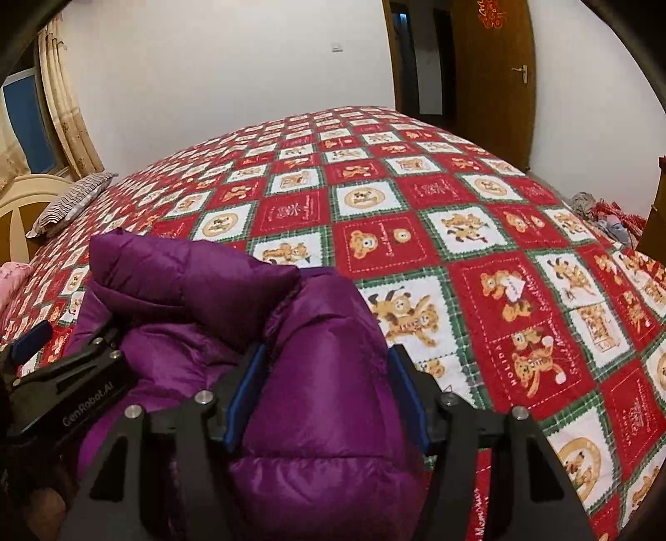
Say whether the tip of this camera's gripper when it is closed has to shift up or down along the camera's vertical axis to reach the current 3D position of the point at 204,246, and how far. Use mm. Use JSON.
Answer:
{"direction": "up", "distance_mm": 55}

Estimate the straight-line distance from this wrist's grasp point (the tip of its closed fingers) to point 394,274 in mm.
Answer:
109

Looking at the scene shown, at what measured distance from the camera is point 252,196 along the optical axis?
14.48 inches

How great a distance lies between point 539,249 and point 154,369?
0.337 metres

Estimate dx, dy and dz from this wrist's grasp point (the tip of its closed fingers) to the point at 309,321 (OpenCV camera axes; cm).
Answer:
(-0.8, -2.0, -2.3)

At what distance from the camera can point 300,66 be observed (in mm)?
1407

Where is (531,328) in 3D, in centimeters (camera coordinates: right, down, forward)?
(15.6, 3.5, 14.4)

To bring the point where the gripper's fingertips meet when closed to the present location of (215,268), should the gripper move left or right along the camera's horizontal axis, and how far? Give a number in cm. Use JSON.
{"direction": "left", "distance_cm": 5.2}

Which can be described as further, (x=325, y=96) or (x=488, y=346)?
(x=325, y=96)

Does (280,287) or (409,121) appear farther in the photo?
(409,121)

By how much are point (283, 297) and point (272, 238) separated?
17.5 cm

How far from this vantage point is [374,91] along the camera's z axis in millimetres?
1645

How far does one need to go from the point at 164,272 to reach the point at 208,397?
69mm

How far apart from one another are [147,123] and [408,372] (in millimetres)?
2299

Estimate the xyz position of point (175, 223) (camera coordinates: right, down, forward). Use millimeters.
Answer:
(-253, -100, 365)

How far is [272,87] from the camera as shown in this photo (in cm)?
148.0

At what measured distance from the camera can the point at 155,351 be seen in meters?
0.102

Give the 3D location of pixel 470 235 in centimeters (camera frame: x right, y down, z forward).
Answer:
(15.0, -4.9, 23.0)

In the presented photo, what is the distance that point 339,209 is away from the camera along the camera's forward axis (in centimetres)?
29.8

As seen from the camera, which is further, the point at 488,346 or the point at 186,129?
the point at 186,129

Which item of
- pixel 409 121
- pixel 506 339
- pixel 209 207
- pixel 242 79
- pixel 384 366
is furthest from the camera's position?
pixel 242 79

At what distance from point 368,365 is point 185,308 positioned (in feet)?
0.290

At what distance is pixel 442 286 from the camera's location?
0.631ft

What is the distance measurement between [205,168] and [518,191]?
702 mm

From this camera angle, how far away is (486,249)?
21.2cm

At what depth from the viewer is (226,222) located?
1.075 ft

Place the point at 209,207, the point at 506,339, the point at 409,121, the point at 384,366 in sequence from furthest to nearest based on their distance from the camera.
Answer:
the point at 409,121
the point at 209,207
the point at 506,339
the point at 384,366
